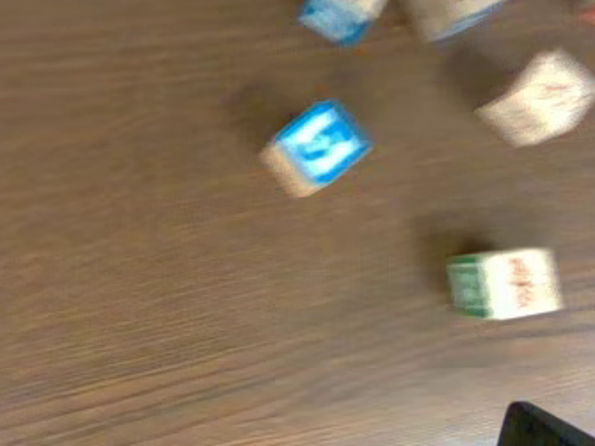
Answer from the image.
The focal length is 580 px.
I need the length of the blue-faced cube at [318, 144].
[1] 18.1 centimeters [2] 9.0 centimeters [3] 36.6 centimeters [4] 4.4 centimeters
[4] 4.4 centimeters
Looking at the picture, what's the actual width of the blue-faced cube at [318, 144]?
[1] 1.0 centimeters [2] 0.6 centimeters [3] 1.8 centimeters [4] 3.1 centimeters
[4] 3.1 centimeters
